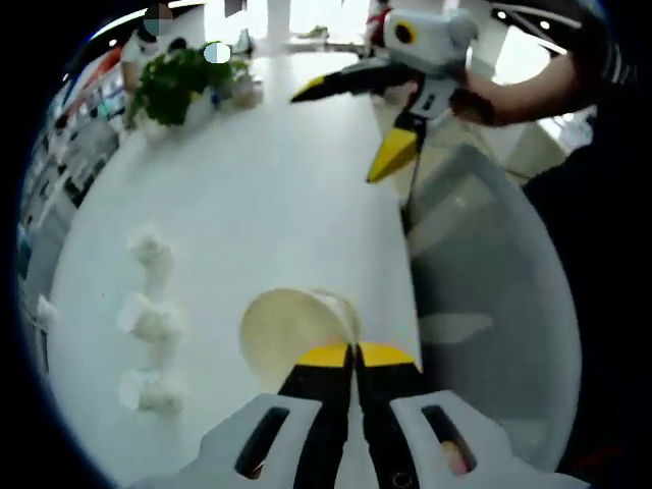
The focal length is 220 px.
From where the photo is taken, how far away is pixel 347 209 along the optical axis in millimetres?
339

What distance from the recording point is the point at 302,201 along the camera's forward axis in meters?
0.34

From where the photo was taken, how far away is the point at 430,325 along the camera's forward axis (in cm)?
28.7

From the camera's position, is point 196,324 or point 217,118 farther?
point 217,118

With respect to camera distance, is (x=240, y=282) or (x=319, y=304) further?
(x=240, y=282)

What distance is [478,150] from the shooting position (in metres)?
0.23

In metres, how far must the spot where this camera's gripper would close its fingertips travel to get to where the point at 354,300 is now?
0.14

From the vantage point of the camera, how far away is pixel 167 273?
0.26 meters

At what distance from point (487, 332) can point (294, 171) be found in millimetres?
396

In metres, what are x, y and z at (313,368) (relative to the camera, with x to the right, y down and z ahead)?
(-0.016, 0.051, 0.084)

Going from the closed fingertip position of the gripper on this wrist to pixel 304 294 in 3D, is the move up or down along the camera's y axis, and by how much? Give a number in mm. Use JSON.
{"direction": "up", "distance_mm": 27}

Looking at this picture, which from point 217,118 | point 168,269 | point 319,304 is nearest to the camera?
point 319,304

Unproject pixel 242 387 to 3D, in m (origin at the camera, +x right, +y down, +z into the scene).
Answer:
(-0.128, 0.165, 0.200)

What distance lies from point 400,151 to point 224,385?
12.18 inches

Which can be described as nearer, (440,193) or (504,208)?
(504,208)

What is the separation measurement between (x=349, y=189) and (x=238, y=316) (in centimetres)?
26.3

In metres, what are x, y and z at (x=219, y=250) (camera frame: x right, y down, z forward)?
(-0.195, -0.001, 0.285)

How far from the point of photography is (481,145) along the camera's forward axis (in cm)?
203.4

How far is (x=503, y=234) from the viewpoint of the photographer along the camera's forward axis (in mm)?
216

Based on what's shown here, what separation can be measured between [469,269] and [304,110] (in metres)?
0.57

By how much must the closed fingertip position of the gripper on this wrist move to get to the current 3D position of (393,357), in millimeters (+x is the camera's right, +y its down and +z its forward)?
(23, -2, -36)

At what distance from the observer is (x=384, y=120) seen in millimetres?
1812

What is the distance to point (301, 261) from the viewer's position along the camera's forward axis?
11.35 inches

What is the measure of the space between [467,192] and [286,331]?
282 millimetres

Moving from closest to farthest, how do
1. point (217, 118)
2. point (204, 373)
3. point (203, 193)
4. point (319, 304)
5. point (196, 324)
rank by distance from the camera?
1. point (319, 304)
2. point (204, 373)
3. point (196, 324)
4. point (203, 193)
5. point (217, 118)

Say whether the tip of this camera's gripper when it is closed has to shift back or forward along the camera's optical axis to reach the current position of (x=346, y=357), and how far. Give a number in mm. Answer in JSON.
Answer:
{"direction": "back", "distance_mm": 28}

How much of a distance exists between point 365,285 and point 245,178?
29.4cm
